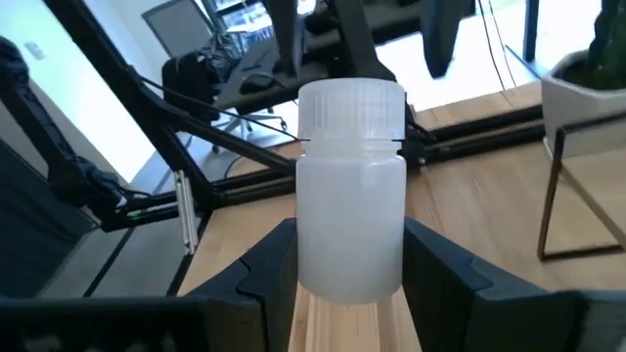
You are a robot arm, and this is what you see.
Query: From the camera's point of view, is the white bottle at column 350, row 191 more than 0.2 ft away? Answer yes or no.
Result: Yes
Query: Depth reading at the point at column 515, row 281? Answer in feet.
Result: 0.2 ft, roughly.
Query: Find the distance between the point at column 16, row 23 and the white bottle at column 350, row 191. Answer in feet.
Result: Somewhere around 10.6 ft.
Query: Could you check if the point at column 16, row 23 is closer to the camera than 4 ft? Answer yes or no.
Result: No
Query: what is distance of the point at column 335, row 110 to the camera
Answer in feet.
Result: The camera is 0.3 ft from the point at column 335, row 110.
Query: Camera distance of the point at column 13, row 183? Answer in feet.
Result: Roughly 6.5 ft.
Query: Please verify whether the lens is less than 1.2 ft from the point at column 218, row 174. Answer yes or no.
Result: No
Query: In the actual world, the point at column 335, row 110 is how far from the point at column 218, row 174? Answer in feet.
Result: About 2.1 ft apart.
